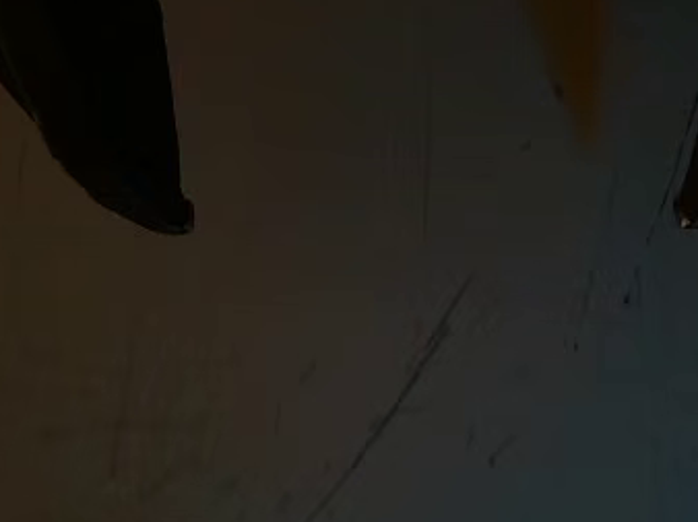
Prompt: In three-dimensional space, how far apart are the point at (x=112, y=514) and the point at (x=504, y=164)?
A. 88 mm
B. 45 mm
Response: A

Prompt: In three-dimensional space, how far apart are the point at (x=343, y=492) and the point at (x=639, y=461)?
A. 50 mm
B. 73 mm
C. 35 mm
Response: A

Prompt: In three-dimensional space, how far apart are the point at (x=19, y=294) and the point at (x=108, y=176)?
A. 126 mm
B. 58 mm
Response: B

